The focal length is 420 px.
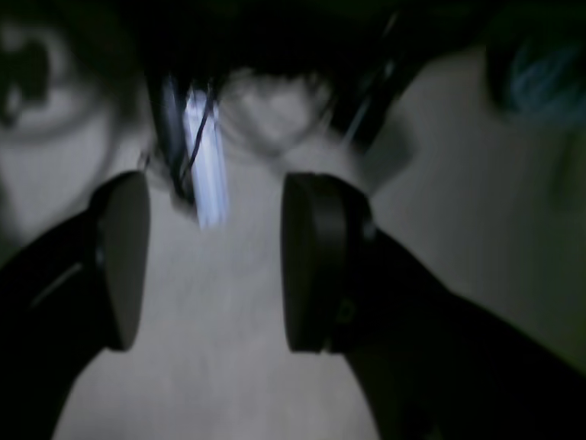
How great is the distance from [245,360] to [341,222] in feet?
0.88

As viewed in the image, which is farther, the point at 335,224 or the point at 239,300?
the point at 239,300

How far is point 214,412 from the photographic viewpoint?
32.2 centimetres

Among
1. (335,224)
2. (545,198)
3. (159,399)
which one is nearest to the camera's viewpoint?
(335,224)

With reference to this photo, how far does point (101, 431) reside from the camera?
28.2 centimetres

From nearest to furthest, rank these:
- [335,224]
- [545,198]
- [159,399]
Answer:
[335,224] → [159,399] → [545,198]

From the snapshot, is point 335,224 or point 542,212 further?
point 542,212

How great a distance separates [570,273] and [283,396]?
1.063ft

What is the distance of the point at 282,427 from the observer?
35.8 cm

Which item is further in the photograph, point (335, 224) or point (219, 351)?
point (219, 351)

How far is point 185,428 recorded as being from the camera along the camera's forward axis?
314 mm

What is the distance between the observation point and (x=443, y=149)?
354 mm

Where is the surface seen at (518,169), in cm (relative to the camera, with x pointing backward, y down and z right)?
(-39.6, -4.3, 19.2)

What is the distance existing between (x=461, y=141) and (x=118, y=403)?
1.096ft

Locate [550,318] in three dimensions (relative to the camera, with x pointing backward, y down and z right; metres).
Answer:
(-0.478, 0.105, 0.266)

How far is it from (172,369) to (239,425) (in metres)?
0.09

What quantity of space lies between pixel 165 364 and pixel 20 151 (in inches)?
6.96

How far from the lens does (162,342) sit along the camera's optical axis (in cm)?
29.0

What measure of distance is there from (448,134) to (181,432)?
31.6cm

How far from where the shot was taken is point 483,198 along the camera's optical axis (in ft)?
1.28

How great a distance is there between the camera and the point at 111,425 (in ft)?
0.93

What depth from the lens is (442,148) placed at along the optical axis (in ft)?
1.16

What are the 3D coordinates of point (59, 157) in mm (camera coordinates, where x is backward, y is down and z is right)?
(-236, -38, -143)
